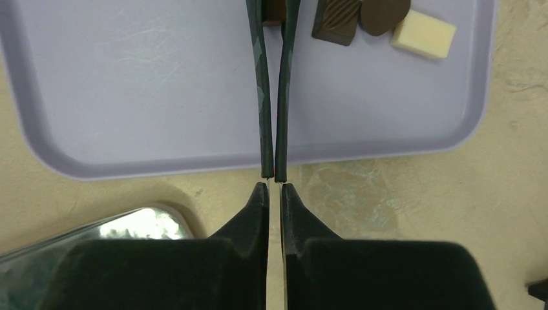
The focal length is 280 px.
Give the 3D distance separating the point at x=79, y=31 and the cream rectangle located at x=423, y=33. (in millimetres) Reply in plain English.
Answer:
The actual distance between the point at x=79, y=31 and the cream rectangle located at x=423, y=33 is close to 215 mm.
Which is nearer to us in this shot, the ribbed dark block located at x=337, y=19 or the point at x=497, y=254? Reply in plain English.
Answer:
Comparing the ribbed dark block located at x=337, y=19 and the point at x=497, y=254, the smaller distance from the camera belongs to the ribbed dark block located at x=337, y=19.
Could you check if the cream rectangle located at x=423, y=33 is closer to the camera than 400 mm? (yes/no)
Answer:
yes
